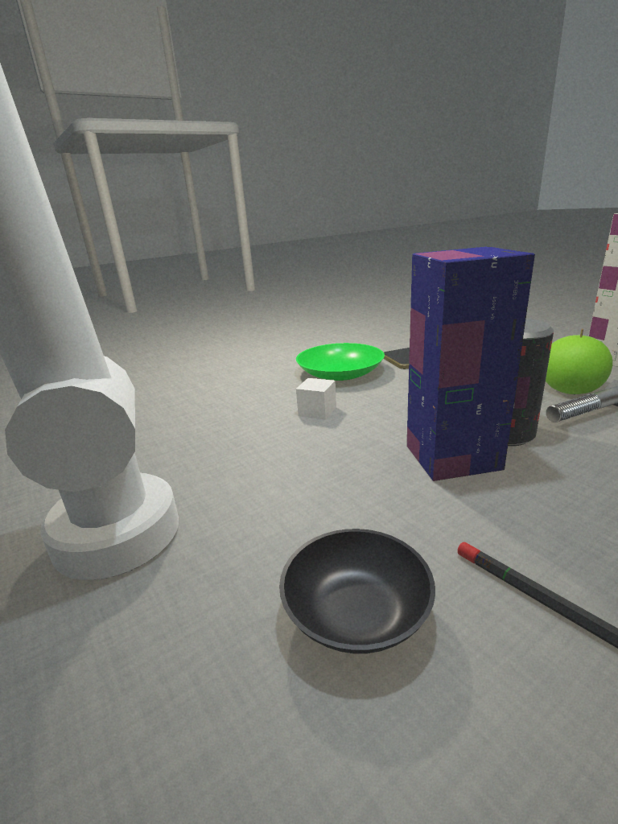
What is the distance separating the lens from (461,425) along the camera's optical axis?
398mm

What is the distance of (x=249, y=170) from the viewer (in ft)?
9.48

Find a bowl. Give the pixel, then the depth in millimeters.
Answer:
[357,590], 304 millimeters

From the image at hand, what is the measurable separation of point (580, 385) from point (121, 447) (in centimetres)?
51.7

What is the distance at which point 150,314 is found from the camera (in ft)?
3.96

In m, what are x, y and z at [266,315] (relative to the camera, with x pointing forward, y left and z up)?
(1.101, 0.105, 0.240)

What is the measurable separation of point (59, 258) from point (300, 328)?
70.4cm

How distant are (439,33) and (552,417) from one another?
4.14 m

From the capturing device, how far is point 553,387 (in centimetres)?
56.9

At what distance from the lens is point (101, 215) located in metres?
2.50

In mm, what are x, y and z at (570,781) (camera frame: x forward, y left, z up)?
(202, -119, -168)

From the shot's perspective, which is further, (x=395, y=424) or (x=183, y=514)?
(x=395, y=424)

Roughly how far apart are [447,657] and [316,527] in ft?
0.47

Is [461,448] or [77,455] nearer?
[77,455]

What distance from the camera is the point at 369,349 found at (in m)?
0.72

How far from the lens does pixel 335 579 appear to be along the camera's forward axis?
314mm

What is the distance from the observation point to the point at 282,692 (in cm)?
24.8

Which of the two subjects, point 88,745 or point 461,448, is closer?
point 88,745
